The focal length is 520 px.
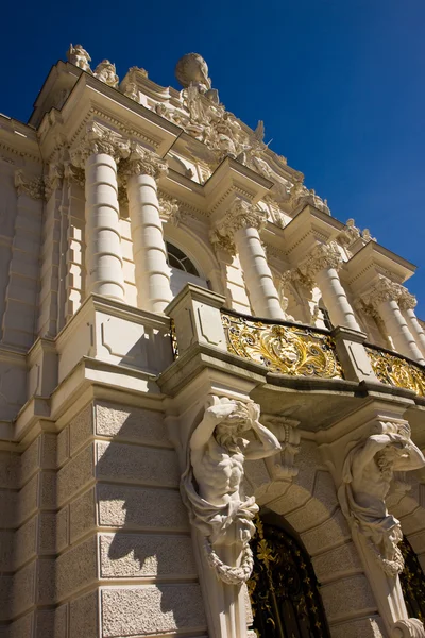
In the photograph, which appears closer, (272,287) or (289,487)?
(289,487)

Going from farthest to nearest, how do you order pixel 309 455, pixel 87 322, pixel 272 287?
1. pixel 272 287
2. pixel 309 455
3. pixel 87 322

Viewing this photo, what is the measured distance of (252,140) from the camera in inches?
854

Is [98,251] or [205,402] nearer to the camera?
[205,402]

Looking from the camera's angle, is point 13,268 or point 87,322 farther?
point 13,268

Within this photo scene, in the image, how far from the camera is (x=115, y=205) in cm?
1063

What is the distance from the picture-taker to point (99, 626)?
5305 millimetres

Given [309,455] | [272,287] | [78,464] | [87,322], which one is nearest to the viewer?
[78,464]

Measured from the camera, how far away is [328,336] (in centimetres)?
992

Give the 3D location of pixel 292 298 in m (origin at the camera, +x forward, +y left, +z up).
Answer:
(16.77, -2.58, 0.67)

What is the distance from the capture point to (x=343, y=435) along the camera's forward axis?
9617 millimetres

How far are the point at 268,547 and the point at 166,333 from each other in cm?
456

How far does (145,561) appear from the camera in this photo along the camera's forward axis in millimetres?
6039

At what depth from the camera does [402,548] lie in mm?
11055

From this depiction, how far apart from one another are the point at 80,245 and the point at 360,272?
1225cm

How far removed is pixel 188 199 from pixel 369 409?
879 centimetres

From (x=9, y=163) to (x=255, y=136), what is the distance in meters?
12.3

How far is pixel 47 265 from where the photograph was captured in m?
10.8

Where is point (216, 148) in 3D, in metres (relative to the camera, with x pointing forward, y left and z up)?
(18.12, -0.13, 5.93)

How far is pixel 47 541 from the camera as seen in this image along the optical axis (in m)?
6.67

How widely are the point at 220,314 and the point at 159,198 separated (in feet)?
22.9

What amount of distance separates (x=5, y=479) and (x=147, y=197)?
6641 millimetres

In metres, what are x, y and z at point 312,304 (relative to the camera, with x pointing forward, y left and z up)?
(17.14, -3.30, 0.47)
